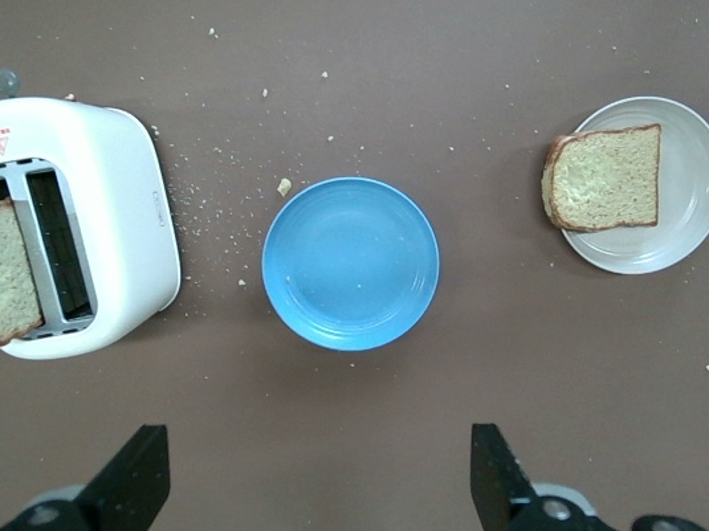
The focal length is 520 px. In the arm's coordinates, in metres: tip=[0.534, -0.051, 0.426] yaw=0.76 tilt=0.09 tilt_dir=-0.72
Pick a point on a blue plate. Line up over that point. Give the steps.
Blue plate: pixel (351, 249)
Where the gripper would land: (342, 230)
Error right in the image ~ 0.011 m
Error up in the image ~ -0.023 m
Image right, in the arm's axes = (cos(yaw), sin(yaw)) = (cos(0.76), sin(0.76)) = (0.725, 0.689)
Image up, in the arm's axes = (-sin(yaw), cos(yaw)) = (-0.689, 0.725)
Move = error right * image right + error up * image up = 0.011 * (0.725, 0.689) + (-0.023) * (-0.689, 0.725) = (0.024, -0.009) m
New position = tip + move = (0.534, -0.051) + (0.024, -0.009) = (0.558, -0.060) m
Distance to move = sqrt(0.024**2 + (-0.009)**2) = 0.026 m
Lined up before the move (within 0.02 m)? 0.026 >= 0.02, so no
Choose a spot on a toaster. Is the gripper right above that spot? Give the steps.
Toaster: pixel (77, 168)
Where the gripper would land: (342, 230)
Error right in the image ~ -0.212 m
Error up in the image ~ 0.080 m
Image right, in the arm's axes = (cos(yaw), sin(yaw)) = (cos(0.76), sin(0.76)) = (0.725, 0.689)
Image up, in the arm's axes = (-sin(yaw), cos(yaw)) = (-0.689, 0.725)
Move = error right * image right + error up * image up = -0.212 * (0.725, 0.689) + 0.080 * (-0.689, 0.725) = (-0.209, -0.088) m
New position = tip + move = (0.534, -0.051) + (-0.209, -0.088) = (0.325, -0.139) m
Distance to move = sqrt((-0.209)**2 + (-0.088)**2) = 0.227 m
Lined up (within 0.02 m)? 0.227 >= 0.02, so no
